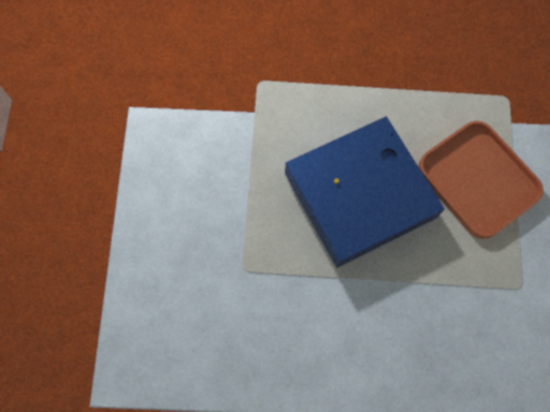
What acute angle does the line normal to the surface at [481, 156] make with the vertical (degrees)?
0°
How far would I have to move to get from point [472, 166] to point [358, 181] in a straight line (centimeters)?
23.5 cm
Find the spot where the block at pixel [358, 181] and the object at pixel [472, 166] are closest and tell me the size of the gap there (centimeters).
1.6 cm
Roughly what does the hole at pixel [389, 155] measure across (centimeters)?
3.0 cm
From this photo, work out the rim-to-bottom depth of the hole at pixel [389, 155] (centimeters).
1.0 cm
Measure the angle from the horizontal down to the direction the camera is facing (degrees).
71°
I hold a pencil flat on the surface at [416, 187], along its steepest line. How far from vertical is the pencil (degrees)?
90°
